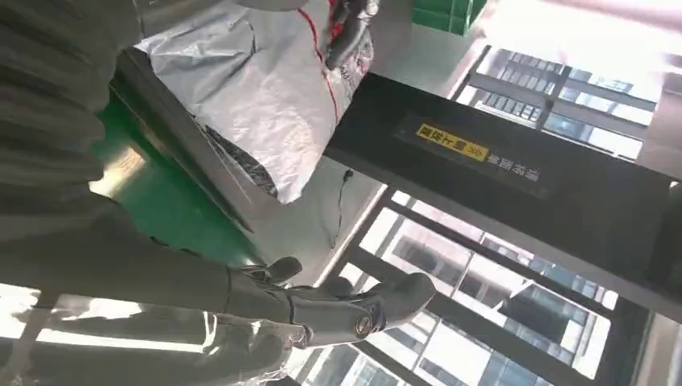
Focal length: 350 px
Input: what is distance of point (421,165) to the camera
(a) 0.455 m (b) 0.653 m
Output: (a)
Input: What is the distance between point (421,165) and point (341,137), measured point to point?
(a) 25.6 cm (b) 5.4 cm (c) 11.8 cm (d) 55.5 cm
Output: (c)
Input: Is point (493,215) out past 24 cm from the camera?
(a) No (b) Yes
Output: (b)
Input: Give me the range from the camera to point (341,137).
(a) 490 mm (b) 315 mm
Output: (a)
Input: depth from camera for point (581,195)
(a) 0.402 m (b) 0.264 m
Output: (a)
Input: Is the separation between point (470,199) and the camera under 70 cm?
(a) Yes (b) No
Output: (a)
